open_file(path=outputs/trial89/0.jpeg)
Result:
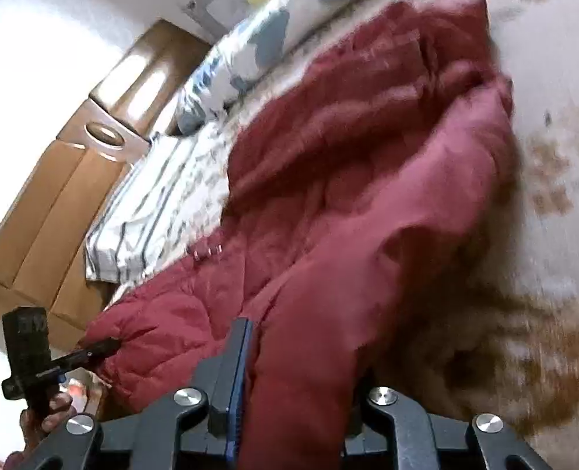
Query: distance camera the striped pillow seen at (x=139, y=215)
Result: Looking through the camera, the striped pillow seen at (x=139, y=215) is about 122.5 centimetres away.
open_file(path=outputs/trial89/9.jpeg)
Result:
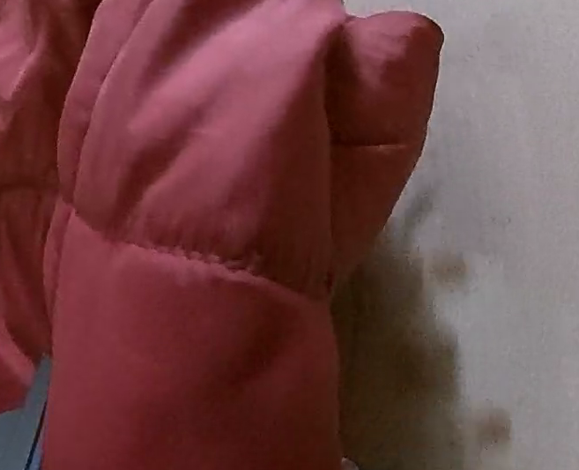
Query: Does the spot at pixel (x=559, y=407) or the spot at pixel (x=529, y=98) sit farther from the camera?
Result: Between the spot at pixel (x=529, y=98) and the spot at pixel (x=559, y=407), the one that lies farther from the camera is the spot at pixel (x=529, y=98).
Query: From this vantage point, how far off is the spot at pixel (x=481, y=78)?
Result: The distance between the lens and the spot at pixel (x=481, y=78) is 18.3 centimetres.
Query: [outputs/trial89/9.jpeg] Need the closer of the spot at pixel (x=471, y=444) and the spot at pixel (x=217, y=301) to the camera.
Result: Checking the spot at pixel (x=471, y=444) against the spot at pixel (x=217, y=301), the one with less depth is the spot at pixel (x=217, y=301).
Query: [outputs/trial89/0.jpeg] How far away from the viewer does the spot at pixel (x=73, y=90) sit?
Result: The spot at pixel (x=73, y=90) lies at roughly 136.6 centimetres from the camera.
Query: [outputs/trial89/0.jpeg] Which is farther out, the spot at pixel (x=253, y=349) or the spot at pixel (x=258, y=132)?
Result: For the spot at pixel (x=253, y=349) versus the spot at pixel (x=258, y=132), the deeper object is the spot at pixel (x=258, y=132).
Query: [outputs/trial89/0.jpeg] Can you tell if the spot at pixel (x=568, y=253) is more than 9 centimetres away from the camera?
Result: Yes
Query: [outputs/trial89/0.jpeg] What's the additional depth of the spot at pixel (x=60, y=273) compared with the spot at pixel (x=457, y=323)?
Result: The depth of the spot at pixel (x=60, y=273) exceeds that of the spot at pixel (x=457, y=323) by 91.8 centimetres.
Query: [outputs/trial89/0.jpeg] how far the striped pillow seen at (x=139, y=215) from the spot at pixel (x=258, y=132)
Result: From the striped pillow seen at (x=139, y=215) to the spot at pixel (x=258, y=132) it is 85.7 centimetres.
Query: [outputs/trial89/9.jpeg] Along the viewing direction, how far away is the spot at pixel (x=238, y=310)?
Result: Along the camera's viewing axis, the spot at pixel (x=238, y=310) is 7.8 centimetres out.
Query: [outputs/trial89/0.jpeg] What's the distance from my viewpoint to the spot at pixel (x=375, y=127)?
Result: The camera is separated from the spot at pixel (x=375, y=127) by 35.2 centimetres.
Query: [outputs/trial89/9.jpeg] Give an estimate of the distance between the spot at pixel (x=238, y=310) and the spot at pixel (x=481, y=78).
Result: The real-world distance between the spot at pixel (x=238, y=310) and the spot at pixel (x=481, y=78) is approximately 14.7 centimetres.
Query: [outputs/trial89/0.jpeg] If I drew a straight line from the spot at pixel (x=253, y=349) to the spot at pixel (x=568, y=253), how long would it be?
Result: The 3D distance between the spot at pixel (x=253, y=349) and the spot at pixel (x=568, y=253) comes to 20.5 centimetres.
